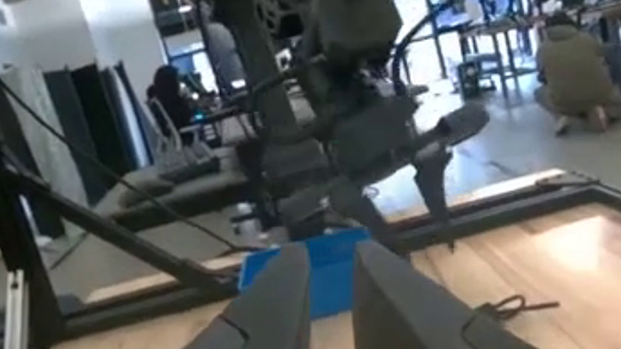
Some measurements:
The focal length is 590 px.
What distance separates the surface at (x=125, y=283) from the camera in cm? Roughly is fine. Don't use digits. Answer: ninety-one centimetres
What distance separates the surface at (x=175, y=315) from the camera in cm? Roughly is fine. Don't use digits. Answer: seventy-four centimetres
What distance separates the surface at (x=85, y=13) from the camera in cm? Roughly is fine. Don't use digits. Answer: five hundred four centimetres
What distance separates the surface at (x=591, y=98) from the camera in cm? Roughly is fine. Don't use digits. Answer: four hundred thirty-six centimetres
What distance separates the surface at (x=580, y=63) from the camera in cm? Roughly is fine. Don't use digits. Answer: four hundred thirty centimetres
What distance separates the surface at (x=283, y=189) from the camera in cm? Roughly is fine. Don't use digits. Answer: seventy-one centimetres
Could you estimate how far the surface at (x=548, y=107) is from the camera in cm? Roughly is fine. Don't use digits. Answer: four hundred sixty-four centimetres
